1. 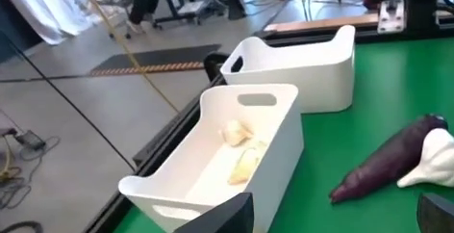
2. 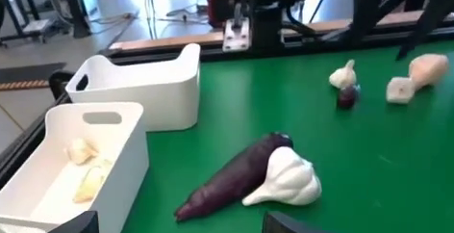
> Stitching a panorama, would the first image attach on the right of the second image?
no
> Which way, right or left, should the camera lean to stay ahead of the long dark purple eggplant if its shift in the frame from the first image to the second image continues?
left
